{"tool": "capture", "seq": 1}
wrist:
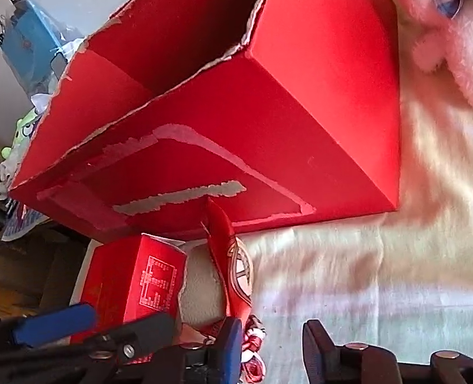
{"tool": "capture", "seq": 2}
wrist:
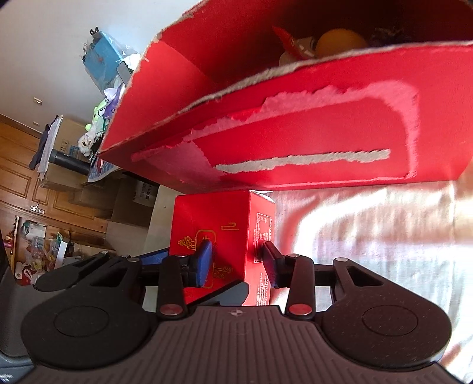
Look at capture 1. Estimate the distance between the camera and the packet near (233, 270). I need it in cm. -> 23 centimeters
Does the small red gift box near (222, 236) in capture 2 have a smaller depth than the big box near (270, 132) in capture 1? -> Yes
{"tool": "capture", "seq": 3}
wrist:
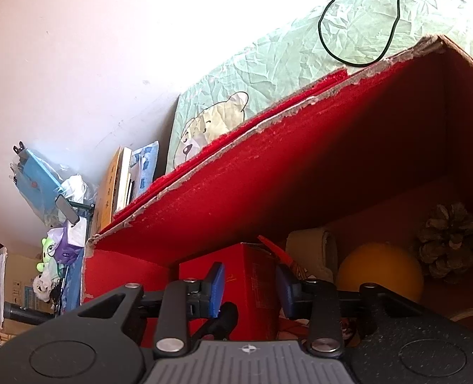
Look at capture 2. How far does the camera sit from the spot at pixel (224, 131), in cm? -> 11 centimeters
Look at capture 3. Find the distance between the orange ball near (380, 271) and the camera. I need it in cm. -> 13 centimeters
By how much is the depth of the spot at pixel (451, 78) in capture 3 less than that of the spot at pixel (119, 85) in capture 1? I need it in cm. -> 37 centimeters
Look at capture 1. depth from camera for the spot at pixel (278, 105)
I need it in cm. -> 17 centimeters
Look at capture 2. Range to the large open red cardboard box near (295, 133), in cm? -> 10 centimeters
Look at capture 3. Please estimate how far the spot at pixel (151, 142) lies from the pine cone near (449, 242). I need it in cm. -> 67 centimeters
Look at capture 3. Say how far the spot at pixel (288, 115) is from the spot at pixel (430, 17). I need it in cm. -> 31 centimeters
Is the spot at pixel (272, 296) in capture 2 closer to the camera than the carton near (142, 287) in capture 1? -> Yes
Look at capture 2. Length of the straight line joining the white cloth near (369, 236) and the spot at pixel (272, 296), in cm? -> 9 centimeters
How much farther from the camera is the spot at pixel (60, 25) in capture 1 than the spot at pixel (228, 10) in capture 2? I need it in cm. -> 72 centimeters
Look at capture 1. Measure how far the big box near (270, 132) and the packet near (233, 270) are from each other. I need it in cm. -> 9 centimeters
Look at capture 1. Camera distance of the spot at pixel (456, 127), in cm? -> 22 centimeters
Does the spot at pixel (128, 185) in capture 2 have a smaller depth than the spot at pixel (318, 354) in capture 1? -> No
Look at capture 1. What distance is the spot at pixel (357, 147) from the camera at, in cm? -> 20 centimeters
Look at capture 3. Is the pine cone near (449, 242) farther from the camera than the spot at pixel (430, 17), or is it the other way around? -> The spot at pixel (430, 17)
